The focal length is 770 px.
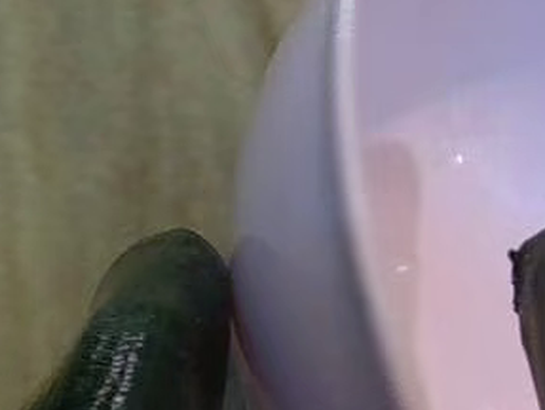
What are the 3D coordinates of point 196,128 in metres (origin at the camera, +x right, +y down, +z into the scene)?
(-0.015, -0.015, 0.154)

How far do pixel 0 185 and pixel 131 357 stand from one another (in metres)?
0.072

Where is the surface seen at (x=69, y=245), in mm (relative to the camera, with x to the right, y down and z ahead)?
(-34, 7, 133)

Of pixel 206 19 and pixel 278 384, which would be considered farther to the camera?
pixel 206 19

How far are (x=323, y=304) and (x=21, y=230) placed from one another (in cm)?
6.9

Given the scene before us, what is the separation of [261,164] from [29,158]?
0.187 feet

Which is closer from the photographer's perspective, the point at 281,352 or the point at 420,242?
the point at 281,352

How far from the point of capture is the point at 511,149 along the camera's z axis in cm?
16.7

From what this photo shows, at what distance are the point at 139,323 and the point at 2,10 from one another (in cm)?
9.3

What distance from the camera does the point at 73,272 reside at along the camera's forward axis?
132 mm

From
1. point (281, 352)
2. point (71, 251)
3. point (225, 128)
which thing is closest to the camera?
point (281, 352)

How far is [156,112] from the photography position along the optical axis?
0.497 ft

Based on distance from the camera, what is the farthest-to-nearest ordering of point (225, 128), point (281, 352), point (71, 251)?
point (225, 128) → point (71, 251) → point (281, 352)

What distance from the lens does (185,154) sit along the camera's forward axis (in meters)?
0.150

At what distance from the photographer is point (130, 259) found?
0.312ft

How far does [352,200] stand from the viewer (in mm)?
78

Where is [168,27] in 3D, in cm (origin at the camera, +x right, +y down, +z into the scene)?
(-2.1, -3.7, 16.1)

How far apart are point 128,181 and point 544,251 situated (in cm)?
7.9

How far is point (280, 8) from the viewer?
0.176m

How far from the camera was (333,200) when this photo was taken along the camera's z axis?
78 millimetres

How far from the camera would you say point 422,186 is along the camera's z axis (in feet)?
0.537

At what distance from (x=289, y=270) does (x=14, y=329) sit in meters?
0.058
